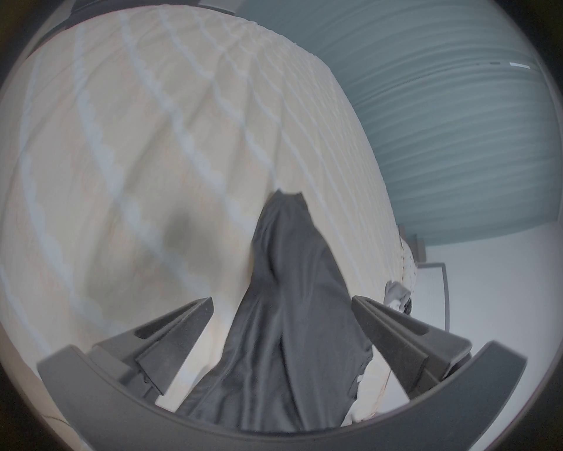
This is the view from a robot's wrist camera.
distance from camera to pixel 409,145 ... 960 mm
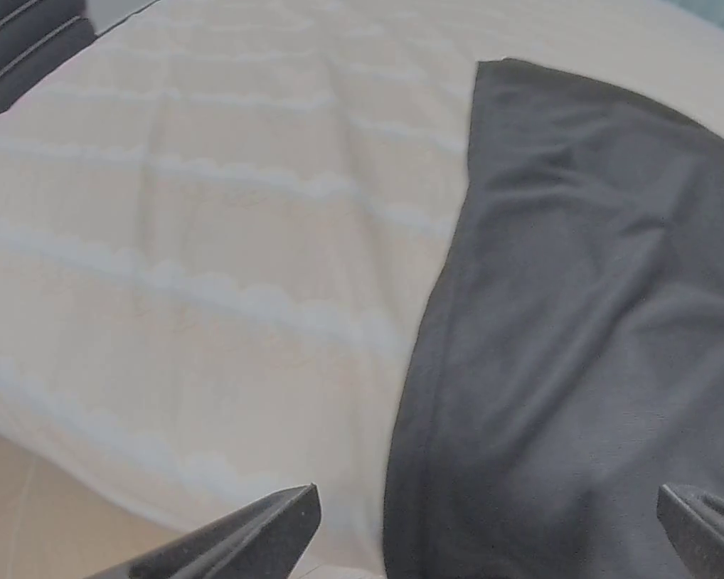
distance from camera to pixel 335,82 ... 287 mm
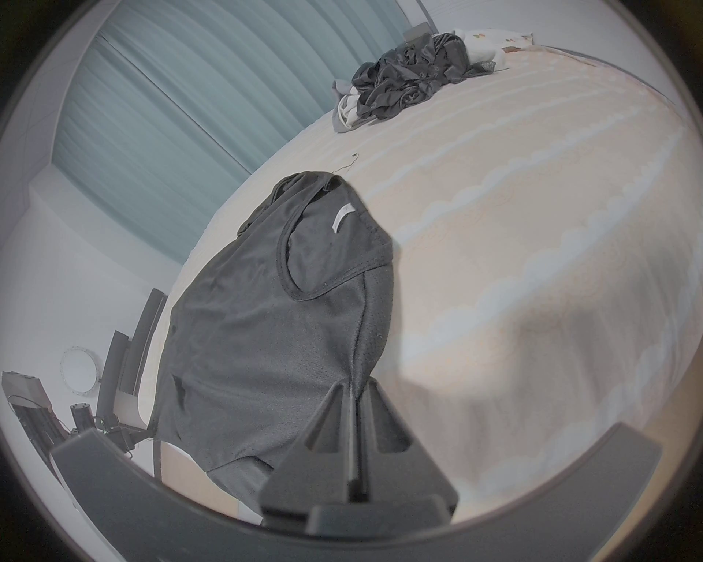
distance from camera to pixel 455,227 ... 114 mm
